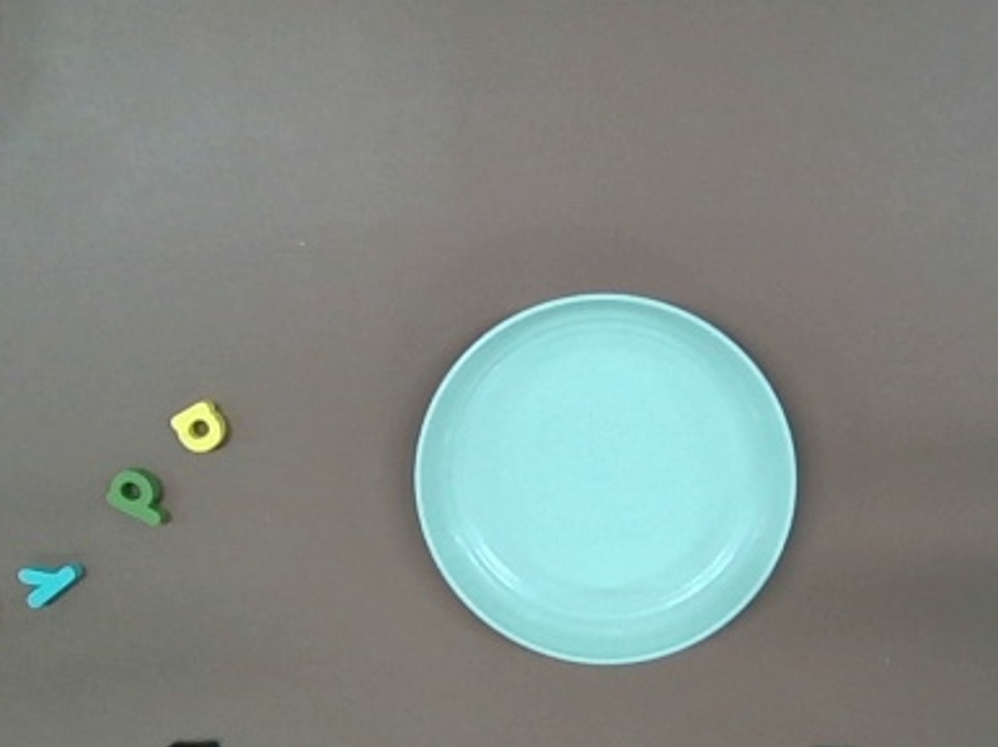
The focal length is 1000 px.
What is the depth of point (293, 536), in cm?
56.0
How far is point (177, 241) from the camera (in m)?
0.536
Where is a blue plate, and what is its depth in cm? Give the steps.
Position in the image: (606, 448)
Edges: (417, 479), (795, 479)
Span in the image = 795 - 417 = 378 px
Actual span ~ 19.8 cm
Depth = focal length * actual span / span in the image = 1000 * 19.8 / 378 = 52.4 cm
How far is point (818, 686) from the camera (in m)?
0.563
